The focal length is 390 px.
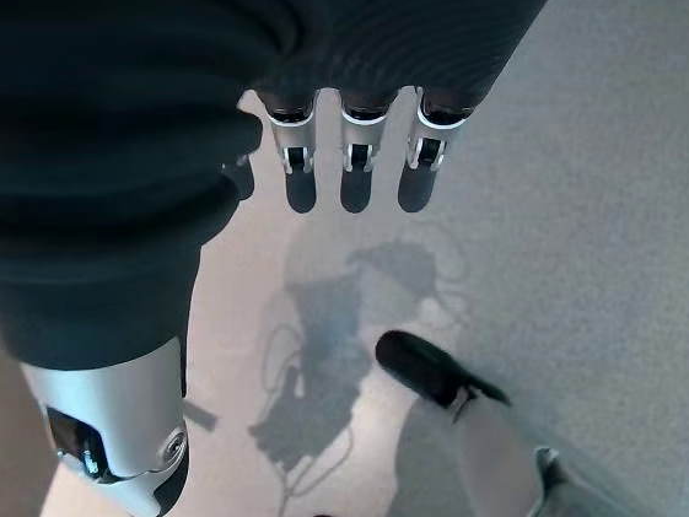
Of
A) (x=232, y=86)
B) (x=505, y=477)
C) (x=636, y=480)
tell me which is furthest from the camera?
(x=636, y=480)

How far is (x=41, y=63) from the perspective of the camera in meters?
0.047

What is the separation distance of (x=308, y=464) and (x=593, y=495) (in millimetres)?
444

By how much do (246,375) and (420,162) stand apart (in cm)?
53.5

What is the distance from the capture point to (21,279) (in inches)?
2.38

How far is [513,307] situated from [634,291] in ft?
0.478

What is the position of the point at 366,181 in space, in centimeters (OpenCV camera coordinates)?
(1.1, -4.0, 20.5)

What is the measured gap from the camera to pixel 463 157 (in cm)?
59.2

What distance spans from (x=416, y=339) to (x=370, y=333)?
0.069 metres

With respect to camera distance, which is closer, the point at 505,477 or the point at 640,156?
the point at 505,477

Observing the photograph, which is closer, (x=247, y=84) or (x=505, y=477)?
(x=247, y=84)

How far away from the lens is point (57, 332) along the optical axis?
0.228 ft

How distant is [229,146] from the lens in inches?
2.81

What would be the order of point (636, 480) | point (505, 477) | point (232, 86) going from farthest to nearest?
point (636, 480) > point (505, 477) > point (232, 86)

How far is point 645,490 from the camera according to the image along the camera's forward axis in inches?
19.81

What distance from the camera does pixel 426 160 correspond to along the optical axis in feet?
0.553

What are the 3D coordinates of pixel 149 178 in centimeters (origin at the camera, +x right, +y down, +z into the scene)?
(-3.1, -1.3, 6.1)

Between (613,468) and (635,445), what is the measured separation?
1.62 inches

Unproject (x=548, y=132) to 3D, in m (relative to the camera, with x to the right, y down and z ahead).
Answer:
(0.280, -0.173, 0.578)

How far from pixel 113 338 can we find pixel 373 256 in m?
0.531

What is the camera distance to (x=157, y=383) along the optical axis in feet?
0.298

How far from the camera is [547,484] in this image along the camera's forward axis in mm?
241

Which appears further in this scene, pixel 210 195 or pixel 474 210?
pixel 474 210
